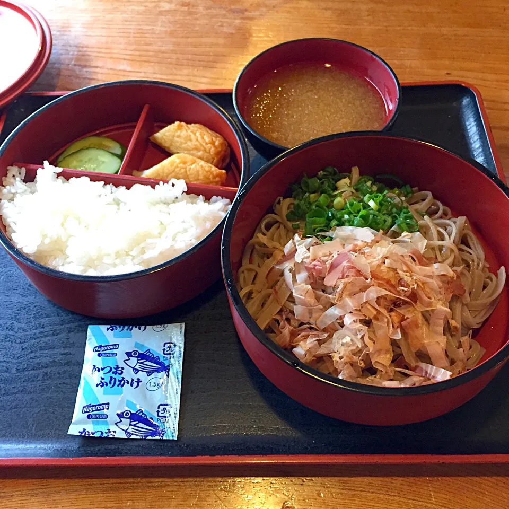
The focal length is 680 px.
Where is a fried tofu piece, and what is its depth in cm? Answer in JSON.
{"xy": [185, 170], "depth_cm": 44.7}
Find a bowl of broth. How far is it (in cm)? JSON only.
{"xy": [314, 94], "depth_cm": 47.8}
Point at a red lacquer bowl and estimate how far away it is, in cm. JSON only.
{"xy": [314, 55], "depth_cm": 48.7}
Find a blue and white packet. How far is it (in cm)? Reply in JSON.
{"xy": [130, 383], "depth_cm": 38.4}
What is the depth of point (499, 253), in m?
0.40
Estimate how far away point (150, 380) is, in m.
0.39
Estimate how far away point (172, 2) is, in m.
0.59
